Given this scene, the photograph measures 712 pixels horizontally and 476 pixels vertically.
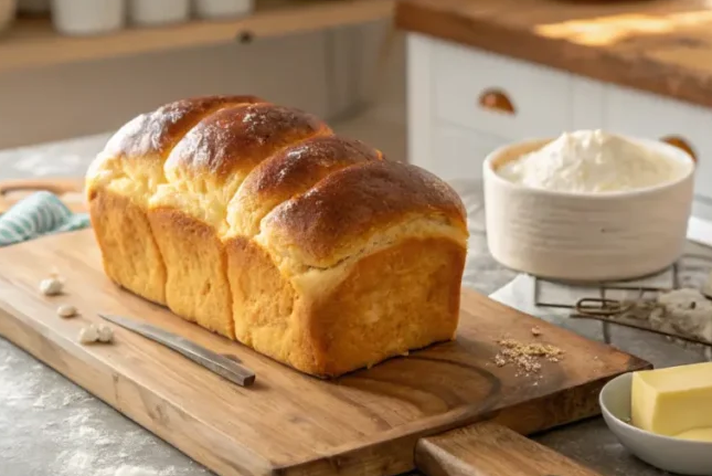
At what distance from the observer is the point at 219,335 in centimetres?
122

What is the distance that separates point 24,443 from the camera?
107cm

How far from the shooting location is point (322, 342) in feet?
3.65

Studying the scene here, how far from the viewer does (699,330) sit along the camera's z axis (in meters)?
1.17

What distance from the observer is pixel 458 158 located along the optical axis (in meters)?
2.87

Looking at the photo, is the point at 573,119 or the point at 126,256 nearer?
the point at 126,256

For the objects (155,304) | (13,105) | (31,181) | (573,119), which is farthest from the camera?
(13,105)

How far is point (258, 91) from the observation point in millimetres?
3805

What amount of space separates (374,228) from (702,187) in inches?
50.2

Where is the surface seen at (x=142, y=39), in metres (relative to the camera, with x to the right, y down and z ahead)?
(-0.44, -0.41, 2.98)

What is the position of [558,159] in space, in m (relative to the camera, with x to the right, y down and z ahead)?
(0.18, -0.07, 1.28)

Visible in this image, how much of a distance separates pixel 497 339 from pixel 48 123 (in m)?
2.51

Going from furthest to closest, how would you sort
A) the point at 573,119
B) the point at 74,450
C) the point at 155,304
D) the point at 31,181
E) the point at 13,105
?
the point at 13,105 > the point at 573,119 > the point at 31,181 > the point at 155,304 > the point at 74,450

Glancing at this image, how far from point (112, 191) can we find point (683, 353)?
1.79ft

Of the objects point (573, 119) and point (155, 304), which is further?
point (573, 119)

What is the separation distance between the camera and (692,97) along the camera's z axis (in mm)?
2213

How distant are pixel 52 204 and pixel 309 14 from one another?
169 centimetres

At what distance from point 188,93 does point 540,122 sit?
1.30 m

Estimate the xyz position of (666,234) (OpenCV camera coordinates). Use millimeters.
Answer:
(278, -3, 1258)

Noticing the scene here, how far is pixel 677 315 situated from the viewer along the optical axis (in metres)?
1.20

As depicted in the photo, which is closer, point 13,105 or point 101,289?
point 101,289

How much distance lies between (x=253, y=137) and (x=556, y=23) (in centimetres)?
150

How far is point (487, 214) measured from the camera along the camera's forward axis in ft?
4.33
